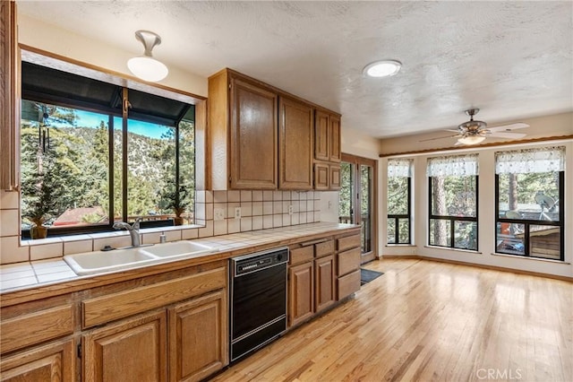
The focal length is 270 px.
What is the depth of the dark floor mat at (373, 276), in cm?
408.6
